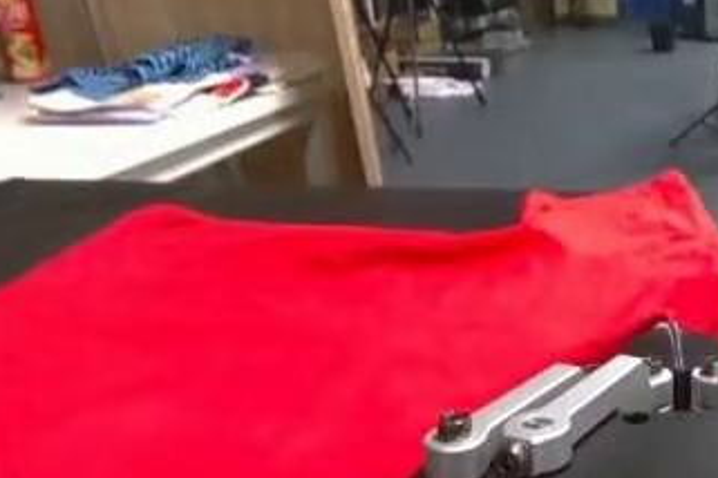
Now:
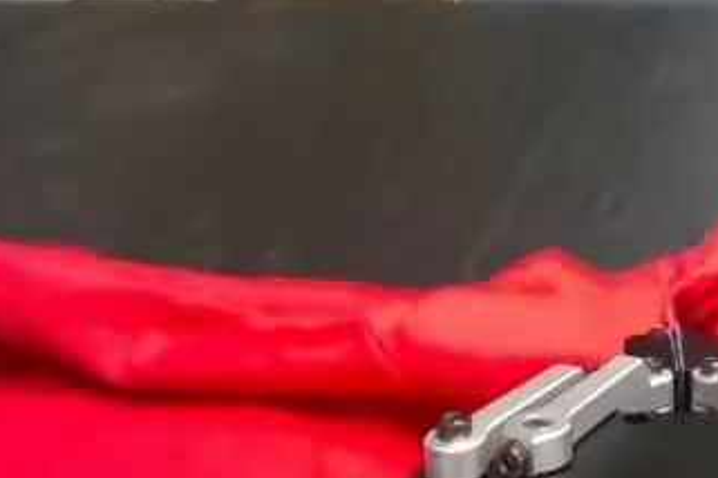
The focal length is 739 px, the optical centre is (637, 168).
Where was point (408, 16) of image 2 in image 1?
[351, 199]
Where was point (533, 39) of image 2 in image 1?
[470, 216]
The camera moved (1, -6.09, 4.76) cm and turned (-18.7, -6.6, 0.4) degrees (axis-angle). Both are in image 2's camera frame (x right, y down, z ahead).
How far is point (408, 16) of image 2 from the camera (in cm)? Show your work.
Match in image 1: (351, 199)
Lens distortion: small
Corrected for the turn = (351, 199) rotated by (18.7, 6.6, -0.4) degrees = (436, -43)
Parallax in y = -43 - 16 = -59 px
Pixels from centre = -43 - 168 = -211 px
Depth = (focal length × move down - pixels from centre × move ahead) / parallax = (739 × (-6.09) - (-211) × 4.76) / (-59) = (-4500.51 - (-1004.36)) / (-59) = -3496.15 / (-59) = 59.3 cm
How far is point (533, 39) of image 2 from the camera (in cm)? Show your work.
Match in image 1: (470, 216)
Lens distortion: small
Corrected for the turn = (470, 216) rotated by (18.7, 6.6, -0.4) degrees = (554, -28)
Parallax in y = -28 - 39 = -67 px
Pixels from centre = -28 - 168 = -196 px
Depth = (focal length × move down - pixels from centre × move ahead) / parallax = (739 × (-6.09) - (-196) × 4.76) / (-67) = (-4500.51 - (-932.96)) / (-67) = -3567.55 / (-67) = 53.2 cm
